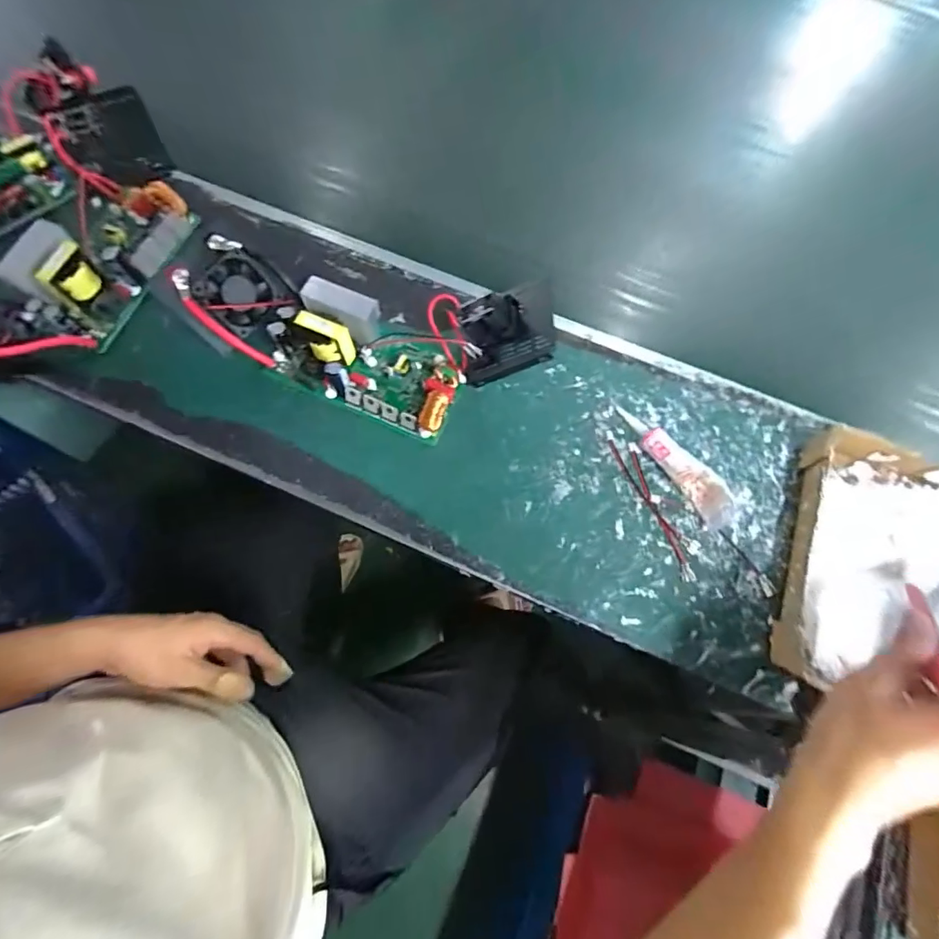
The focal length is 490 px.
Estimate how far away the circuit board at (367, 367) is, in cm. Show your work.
Edge pixels: (274, 313), (455, 397)
True span ~ 19.0 cm
Span in pixels = sqrt((455 - 274)**2 + (397 - 313)**2) = 200 px
Distance = focal length * true span / span in pixels = 490 * 19.0 / 200 = 46.5 cm
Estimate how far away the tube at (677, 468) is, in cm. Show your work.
Edge pixels: (618, 405), (722, 527)
True span ~ 14.9 cm
Span in pixels = sqrt((722 - 618)**2 + (527 - 405)**2) = 160 px
Distance = focal length * true span / span in pixels = 490 * 14.9 / 160 = 45.6 cm
